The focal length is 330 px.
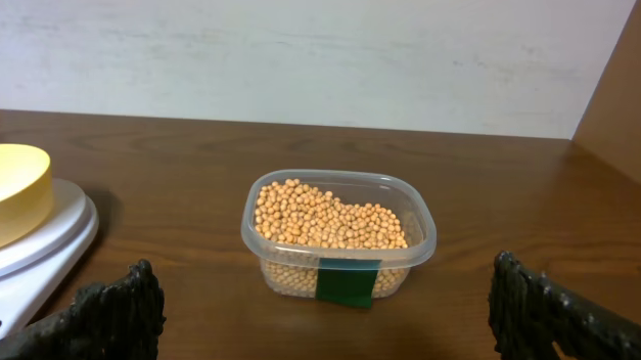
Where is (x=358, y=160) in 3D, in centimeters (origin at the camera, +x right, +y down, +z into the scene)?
(5.9, -3.1, 52.2)

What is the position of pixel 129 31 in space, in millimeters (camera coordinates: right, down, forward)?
(-304, -237, 520)

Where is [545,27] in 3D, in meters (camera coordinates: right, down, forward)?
(0.377, -0.256, 0.550)

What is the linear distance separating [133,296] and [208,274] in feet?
0.78

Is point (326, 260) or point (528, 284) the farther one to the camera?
point (326, 260)

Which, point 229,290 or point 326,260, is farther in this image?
point 229,290

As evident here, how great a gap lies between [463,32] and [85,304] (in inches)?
24.47

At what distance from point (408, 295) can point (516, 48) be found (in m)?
0.49

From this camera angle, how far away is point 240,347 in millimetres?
251

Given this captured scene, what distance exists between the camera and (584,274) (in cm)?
34.7

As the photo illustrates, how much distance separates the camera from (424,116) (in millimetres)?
621

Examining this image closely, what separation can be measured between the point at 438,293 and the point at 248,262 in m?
0.18

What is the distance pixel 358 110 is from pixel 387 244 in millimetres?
360

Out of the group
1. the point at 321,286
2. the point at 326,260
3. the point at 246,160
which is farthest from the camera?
the point at 246,160

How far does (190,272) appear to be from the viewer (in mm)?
308

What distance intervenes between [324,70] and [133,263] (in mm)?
414

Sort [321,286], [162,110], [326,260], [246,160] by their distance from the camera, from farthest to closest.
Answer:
[162,110] > [246,160] > [321,286] > [326,260]

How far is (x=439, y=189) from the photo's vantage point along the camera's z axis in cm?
46.6

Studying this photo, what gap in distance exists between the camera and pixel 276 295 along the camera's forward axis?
0.966 ft

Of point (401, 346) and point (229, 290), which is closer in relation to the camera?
point (401, 346)

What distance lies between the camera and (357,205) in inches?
13.39

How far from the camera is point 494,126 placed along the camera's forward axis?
2.096 feet

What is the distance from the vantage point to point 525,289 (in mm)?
78
